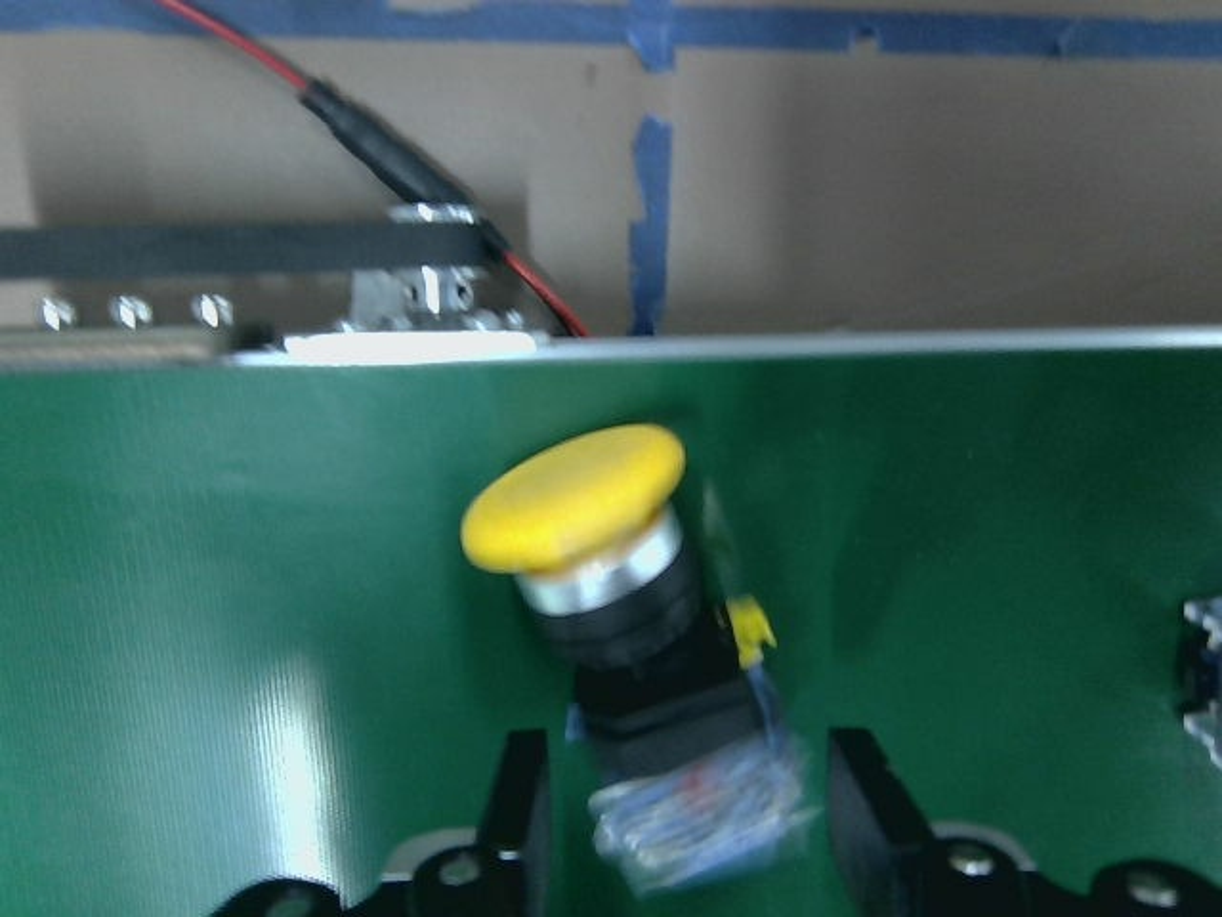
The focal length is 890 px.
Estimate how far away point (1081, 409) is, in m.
0.169
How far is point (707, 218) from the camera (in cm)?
22.6
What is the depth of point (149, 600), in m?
0.166
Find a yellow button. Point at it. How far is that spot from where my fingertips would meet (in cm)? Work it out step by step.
Where the fingertips would meet: pixel (684, 779), depth ≈ 16.0 cm
Yellow button: pixel (579, 497), depth ≈ 15.3 cm
Forward = object depth − fingertip depth = 15.3 − 16.0 = -0.7 cm
Right of the fingertips ≈ -1.9 cm
Down from the fingertips ≈ -5.1 cm
Distance = √(forward² + right² + down²) = √((-0.7)² + (-1.9)² + (-5.1)²) = 5.5 cm
